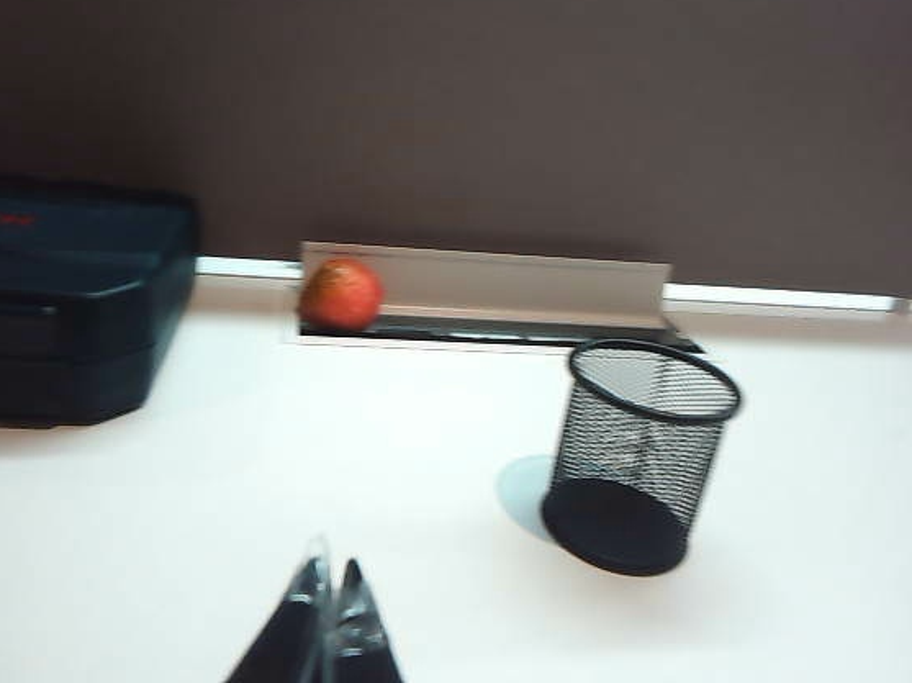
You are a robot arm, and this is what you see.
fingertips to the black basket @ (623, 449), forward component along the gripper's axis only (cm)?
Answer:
23 cm
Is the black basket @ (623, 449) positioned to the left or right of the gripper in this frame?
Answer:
right
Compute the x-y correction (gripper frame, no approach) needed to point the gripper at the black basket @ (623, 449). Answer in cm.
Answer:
12 cm to the right and 17 cm down
